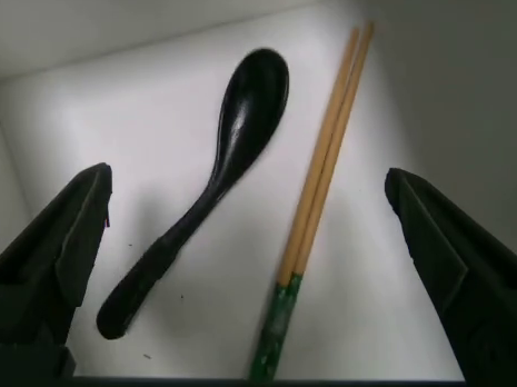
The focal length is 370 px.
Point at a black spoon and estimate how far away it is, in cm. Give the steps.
Position in the image: (256, 91)
Endpoints: (121, 336), (279, 56)
Size in pixels = sqrt((279 - 121)^2 + (336 - 56)^2) = 322 px
Actual size: about 16.8 cm
Distance from the camera = focal length * actual size / size in pixels = 370 * 16.8 / 322 = 19.3 cm
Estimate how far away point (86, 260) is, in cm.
9.8
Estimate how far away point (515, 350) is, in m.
0.069
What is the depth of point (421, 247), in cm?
10.1
